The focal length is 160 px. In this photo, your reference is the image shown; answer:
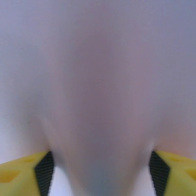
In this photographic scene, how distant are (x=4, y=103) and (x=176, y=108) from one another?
0.08 m

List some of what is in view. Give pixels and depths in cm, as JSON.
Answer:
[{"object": "sheet", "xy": [100, 102], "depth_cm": 7.6}]

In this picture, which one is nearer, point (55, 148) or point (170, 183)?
point (170, 183)

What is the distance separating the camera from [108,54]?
2.59 inches

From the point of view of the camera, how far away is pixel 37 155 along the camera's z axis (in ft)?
0.27

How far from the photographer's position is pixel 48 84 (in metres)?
0.07

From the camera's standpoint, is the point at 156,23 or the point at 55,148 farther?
the point at 55,148

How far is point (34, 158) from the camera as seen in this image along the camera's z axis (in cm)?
8.0

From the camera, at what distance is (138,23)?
60 millimetres

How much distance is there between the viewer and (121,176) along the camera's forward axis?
10.0cm

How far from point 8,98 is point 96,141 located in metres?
0.05

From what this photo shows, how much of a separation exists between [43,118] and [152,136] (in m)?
0.06

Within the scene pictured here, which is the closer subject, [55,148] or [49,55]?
[49,55]

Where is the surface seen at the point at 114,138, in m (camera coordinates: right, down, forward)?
(0.009, 0.022, 0.086)

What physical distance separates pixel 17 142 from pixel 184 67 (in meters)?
0.09

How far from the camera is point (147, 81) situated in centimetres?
7.1

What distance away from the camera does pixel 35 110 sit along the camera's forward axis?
7.9 centimetres

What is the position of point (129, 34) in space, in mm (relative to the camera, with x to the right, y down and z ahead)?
(12, -25, 62)
